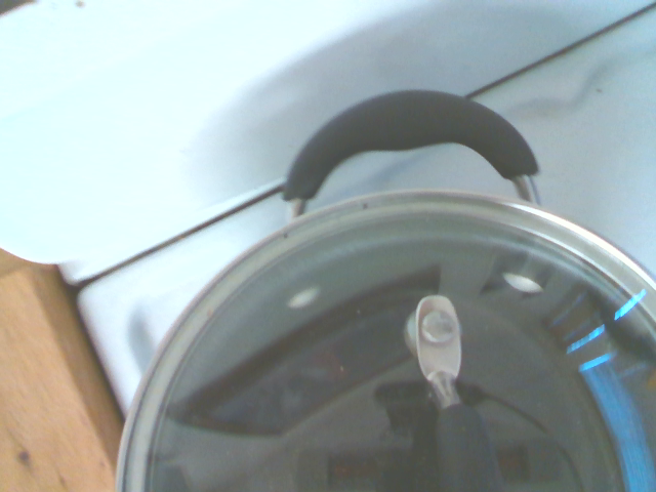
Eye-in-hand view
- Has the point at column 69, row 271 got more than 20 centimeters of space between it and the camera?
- Yep.
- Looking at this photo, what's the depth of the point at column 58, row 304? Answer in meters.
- 0.281 meters, roughly.
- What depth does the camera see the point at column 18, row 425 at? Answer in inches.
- It's roughly 10.7 inches from the lens.
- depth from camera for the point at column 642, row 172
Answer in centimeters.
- Looks like 28.3 centimeters.
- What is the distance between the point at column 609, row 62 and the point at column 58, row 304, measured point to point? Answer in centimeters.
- I get 27.4 centimeters.
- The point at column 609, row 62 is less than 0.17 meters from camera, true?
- Nope.
